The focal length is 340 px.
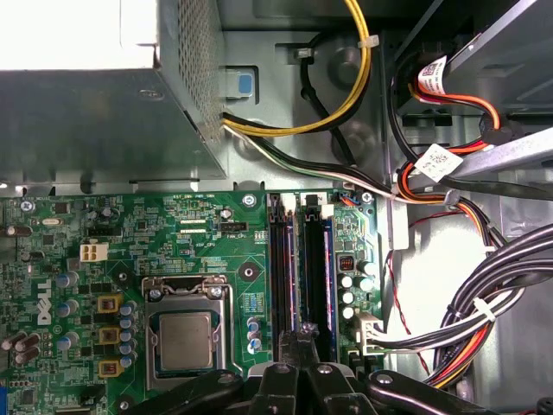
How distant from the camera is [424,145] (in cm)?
22.2

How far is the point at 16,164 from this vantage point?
0.511ft

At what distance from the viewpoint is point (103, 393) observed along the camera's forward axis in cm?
19.8

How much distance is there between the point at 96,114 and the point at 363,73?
117mm

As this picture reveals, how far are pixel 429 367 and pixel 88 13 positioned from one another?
238 mm

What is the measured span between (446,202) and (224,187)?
0.424 ft

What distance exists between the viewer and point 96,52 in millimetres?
69

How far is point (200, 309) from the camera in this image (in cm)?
20.0

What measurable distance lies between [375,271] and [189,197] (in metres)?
0.120

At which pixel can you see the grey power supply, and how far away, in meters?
(79, 96), 0.081 meters

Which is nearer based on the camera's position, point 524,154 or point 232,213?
point 524,154

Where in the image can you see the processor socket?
(186, 340)

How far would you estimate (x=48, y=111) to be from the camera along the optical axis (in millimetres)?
91

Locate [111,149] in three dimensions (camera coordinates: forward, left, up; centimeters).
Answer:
(13.3, 6.4, 2.5)

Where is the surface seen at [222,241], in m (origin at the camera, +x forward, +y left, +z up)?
(0.208, 0.032, -0.018)

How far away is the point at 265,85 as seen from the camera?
0.225 metres

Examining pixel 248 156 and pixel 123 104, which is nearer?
pixel 123 104

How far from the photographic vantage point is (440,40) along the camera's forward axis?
16.4cm

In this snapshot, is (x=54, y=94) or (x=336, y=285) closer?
(x=54, y=94)
